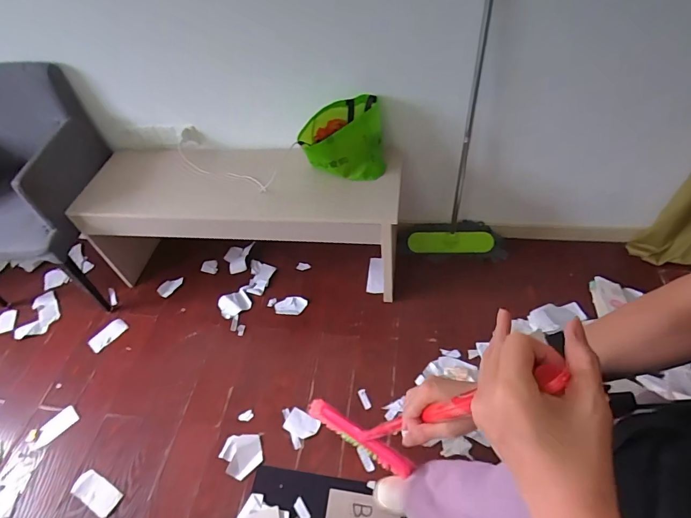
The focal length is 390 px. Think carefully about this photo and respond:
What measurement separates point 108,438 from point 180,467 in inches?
11.73

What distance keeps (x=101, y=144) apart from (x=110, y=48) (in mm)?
449

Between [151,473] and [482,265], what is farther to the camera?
[482,265]

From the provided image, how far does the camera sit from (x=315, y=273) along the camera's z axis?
1.785m

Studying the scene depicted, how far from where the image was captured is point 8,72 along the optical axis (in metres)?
1.482

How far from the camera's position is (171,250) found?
1815 millimetres

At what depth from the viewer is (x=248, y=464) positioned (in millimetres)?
1289

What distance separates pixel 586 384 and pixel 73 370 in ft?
6.111

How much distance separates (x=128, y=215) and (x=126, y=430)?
76.7 centimetres

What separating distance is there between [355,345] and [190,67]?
3.933ft

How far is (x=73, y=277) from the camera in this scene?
1.560 meters

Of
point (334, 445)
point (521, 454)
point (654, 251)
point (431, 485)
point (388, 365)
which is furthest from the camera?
point (654, 251)

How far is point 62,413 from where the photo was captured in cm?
145.7

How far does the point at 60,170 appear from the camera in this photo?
1.467m

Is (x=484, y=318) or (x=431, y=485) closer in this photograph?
(x=431, y=485)

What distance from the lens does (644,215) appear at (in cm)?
171.7

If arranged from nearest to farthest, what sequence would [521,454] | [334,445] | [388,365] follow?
[521,454], [334,445], [388,365]

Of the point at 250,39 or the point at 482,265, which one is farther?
the point at 482,265

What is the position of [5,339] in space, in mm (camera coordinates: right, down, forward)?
(-1486, 352, 1724)

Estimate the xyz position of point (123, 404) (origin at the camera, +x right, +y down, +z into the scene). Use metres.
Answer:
(-0.824, 0.541, 1.468)

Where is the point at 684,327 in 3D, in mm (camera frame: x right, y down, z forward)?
(323, 66, 377)

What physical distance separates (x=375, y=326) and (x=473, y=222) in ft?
2.212

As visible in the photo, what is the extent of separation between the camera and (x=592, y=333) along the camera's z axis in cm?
41.8
